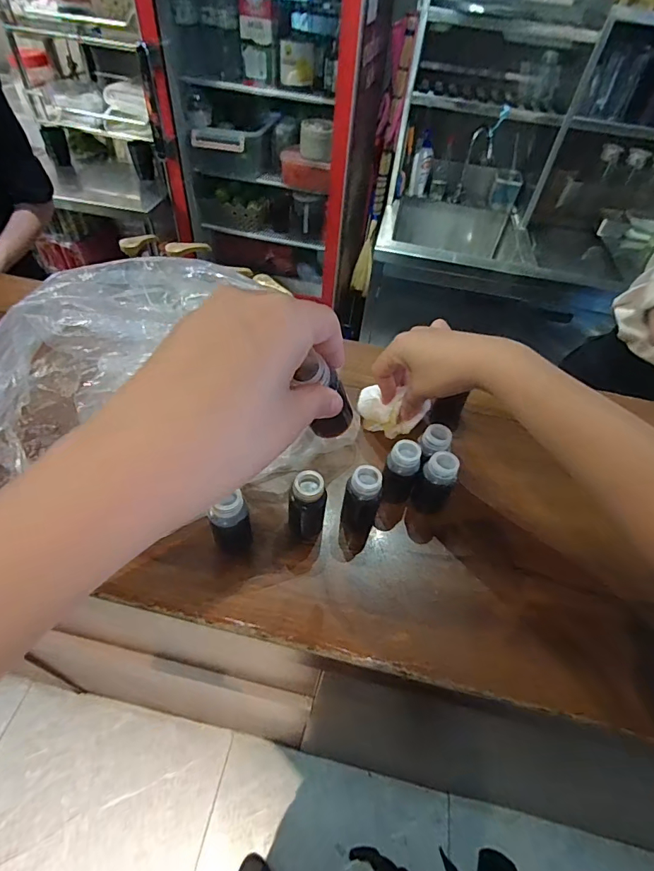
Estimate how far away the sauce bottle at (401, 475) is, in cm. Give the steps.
Endpoints: (408, 439), (393, 503)
Actual size ≈ 5.5 cm
Size in the image = √((408 − 393)² + (503 − 439)²) = 66 px
Focal length ≈ 430 px
Distance from the camera = focal length × actual size / size in the image = 430 × 5.5 / 66 = 35.8 cm
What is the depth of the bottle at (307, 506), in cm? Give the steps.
Endpoints: (313, 470), (302, 542)
Actual size ≈ 5.5 cm
Size in the image = √((313 − 302)² + (542 − 470)²) = 73 px
Distance from the camera = focal length × actual size / size in the image = 430 × 5.5 / 73 = 32.4 cm
